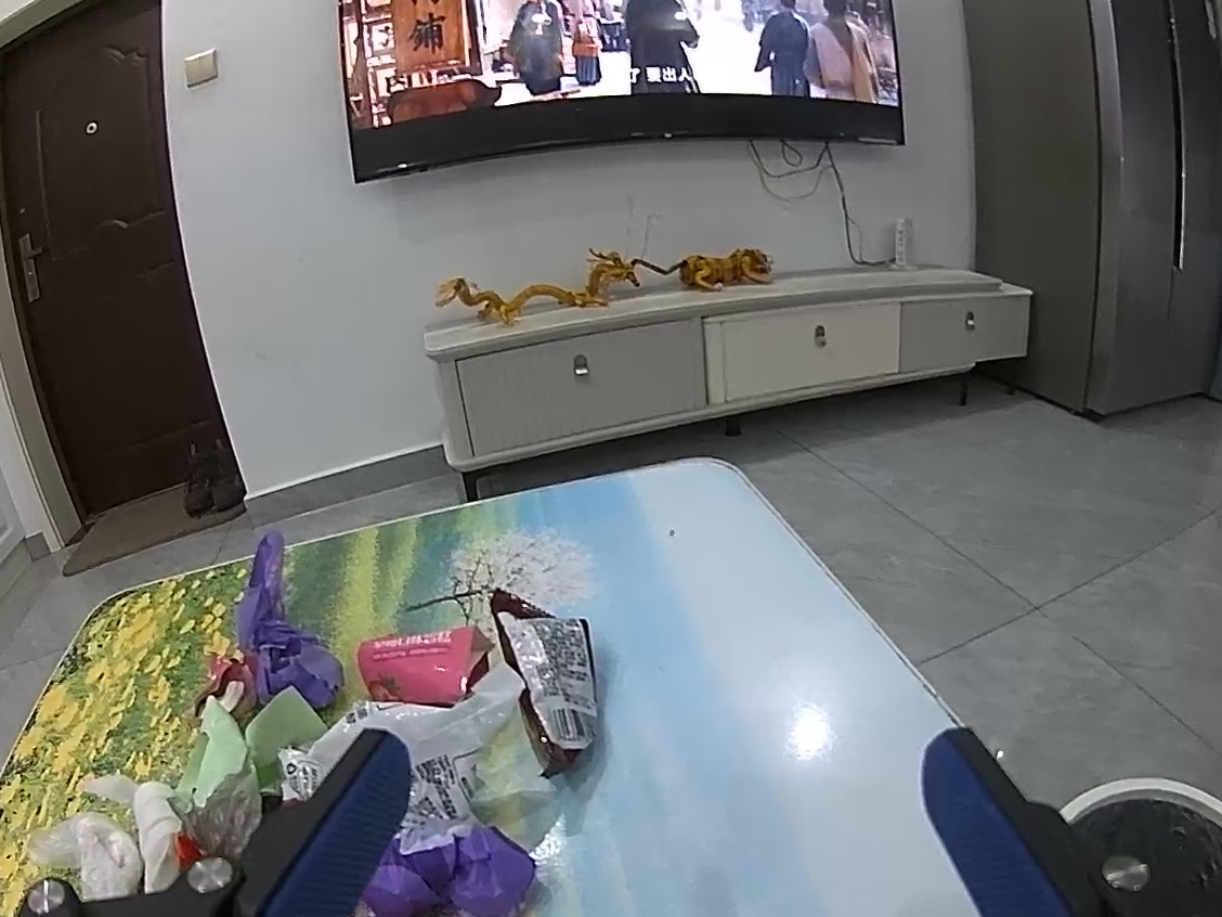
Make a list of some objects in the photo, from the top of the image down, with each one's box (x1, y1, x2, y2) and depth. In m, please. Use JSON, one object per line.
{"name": "golden dragon figurine", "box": [435, 249, 771, 325], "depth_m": 1.548}
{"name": "white tv cabinet", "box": [425, 267, 1031, 498], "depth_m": 1.453}
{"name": "purple plastic bag", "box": [236, 530, 343, 709], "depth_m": 0.307}
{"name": "red snack wrapper", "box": [490, 590, 599, 777], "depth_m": 0.303}
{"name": "red snack wrapper", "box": [356, 627, 489, 707], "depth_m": 0.300}
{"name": "clear plastic packaging", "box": [282, 666, 524, 853], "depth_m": 0.244}

